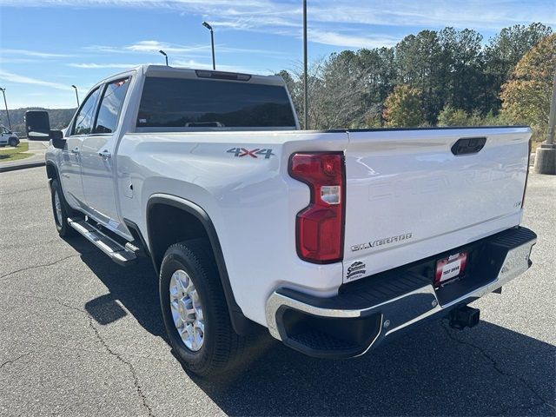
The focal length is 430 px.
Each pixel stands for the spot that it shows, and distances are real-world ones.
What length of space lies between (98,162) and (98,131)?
1.72 ft

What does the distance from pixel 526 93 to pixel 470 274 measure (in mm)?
25649

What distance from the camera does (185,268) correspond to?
8.89 ft

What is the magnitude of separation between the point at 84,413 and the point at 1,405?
0.56 metres

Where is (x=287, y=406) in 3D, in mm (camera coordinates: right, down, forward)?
(59, 1175, 2529)

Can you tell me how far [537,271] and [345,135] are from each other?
3.60 meters

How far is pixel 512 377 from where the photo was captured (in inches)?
108

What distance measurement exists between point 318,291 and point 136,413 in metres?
1.38

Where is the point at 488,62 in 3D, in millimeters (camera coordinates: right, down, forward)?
(28366, -19710, 57281)

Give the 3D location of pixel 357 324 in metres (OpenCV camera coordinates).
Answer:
(0.38, 0.55, 2.02)

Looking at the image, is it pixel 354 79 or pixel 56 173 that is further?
pixel 354 79

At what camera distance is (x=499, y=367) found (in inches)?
112

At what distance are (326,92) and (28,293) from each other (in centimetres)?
2279

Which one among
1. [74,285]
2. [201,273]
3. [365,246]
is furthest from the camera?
[74,285]

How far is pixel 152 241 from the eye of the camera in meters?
3.20

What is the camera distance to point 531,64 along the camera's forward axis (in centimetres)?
2447

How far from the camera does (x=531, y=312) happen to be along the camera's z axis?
140 inches

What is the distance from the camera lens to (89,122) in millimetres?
4754

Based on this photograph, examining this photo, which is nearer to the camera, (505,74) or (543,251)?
(543,251)

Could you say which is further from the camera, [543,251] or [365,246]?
[543,251]

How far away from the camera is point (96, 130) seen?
4.43 metres

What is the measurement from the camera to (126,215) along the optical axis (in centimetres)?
362

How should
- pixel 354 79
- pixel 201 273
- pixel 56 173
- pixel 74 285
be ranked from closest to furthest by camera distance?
pixel 201 273, pixel 74 285, pixel 56 173, pixel 354 79
